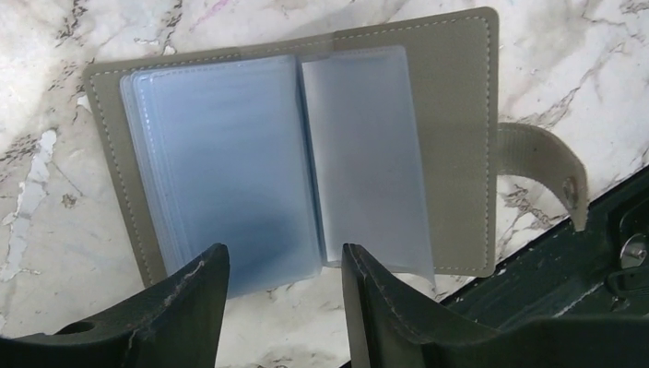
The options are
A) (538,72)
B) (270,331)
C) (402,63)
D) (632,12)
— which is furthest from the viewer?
(632,12)

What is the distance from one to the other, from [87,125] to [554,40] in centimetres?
24.2

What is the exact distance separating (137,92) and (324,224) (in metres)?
0.092

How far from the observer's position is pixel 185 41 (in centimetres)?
15.5

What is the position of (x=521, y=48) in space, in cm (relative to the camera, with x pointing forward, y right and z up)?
(22.4, 10.7, 7.4)

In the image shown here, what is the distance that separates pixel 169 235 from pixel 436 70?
120 mm

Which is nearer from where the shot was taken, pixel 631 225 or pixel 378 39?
pixel 378 39

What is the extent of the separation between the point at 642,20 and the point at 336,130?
0.748ft

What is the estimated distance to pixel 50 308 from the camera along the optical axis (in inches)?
6.04

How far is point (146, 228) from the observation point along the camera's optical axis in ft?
0.531

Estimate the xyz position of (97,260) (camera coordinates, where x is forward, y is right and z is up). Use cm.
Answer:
(15.7, -9.3, -3.1)

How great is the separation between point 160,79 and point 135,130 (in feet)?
0.071

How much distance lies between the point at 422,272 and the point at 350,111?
7.1cm

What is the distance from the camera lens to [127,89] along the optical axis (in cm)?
14.2

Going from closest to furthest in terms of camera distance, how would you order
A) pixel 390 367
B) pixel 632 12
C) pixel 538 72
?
pixel 390 367, pixel 538 72, pixel 632 12

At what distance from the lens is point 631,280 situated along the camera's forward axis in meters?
0.305

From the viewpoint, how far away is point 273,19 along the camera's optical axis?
0.547 feet

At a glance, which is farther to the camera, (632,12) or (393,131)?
(632,12)

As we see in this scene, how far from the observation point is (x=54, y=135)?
0.143 metres

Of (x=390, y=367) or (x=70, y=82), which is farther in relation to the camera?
(x=70, y=82)

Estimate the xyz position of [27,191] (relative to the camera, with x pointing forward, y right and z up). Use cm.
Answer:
(14.2, -11.1, -0.3)

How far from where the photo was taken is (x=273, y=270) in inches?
6.76

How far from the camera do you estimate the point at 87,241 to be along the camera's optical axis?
0.154 metres
